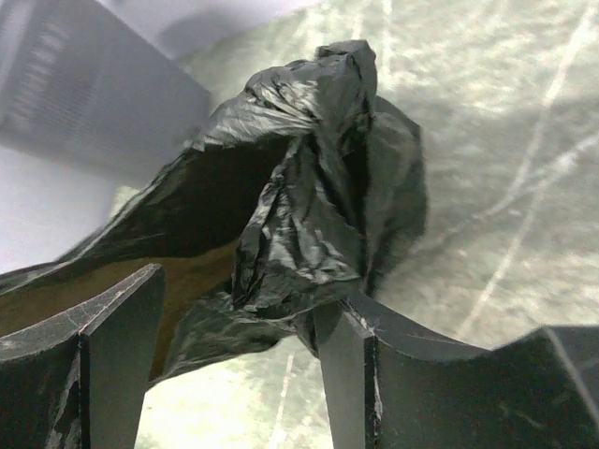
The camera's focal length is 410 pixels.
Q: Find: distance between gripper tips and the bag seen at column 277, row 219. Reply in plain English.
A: Distance from the claw tips to the bag seen at column 277, row 219 is estimated at 1.9 inches.
